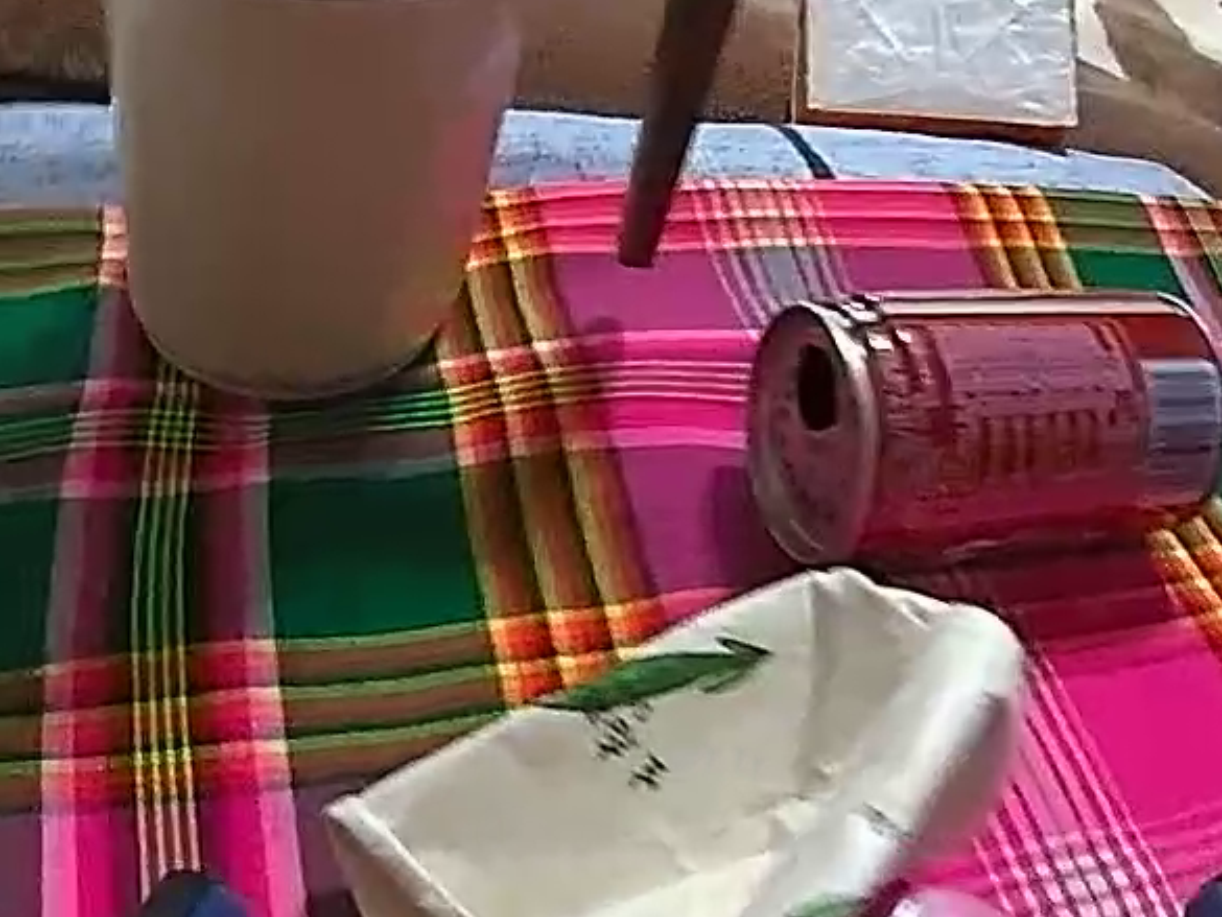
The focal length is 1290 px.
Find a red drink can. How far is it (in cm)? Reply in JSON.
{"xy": [922, 427], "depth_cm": 21.1}
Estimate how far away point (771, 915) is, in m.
0.137
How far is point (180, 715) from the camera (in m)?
0.189
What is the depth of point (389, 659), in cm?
20.7
